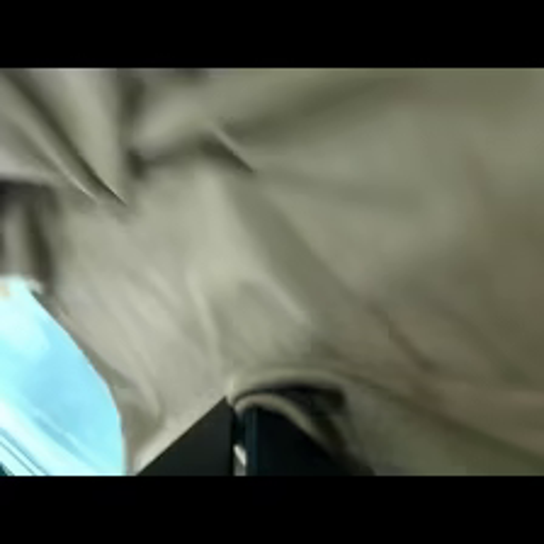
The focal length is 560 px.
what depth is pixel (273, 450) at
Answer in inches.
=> 5.8 inches
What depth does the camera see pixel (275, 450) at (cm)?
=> 14.6 centimeters
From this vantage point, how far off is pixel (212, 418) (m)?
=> 0.168 meters
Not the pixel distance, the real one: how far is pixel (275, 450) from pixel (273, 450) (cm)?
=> 0.1 centimeters
